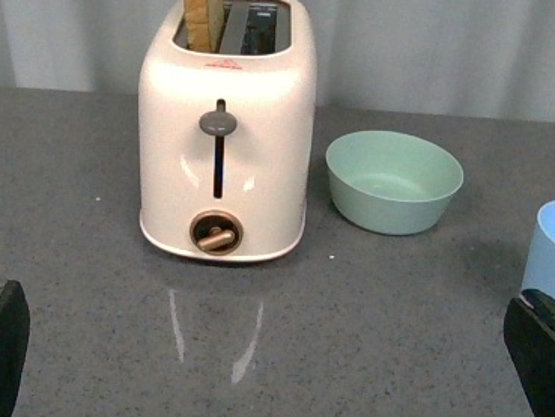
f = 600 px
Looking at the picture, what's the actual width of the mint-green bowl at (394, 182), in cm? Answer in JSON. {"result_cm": 11.4}
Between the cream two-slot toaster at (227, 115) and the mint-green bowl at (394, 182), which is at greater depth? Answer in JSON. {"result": "mint-green bowl"}
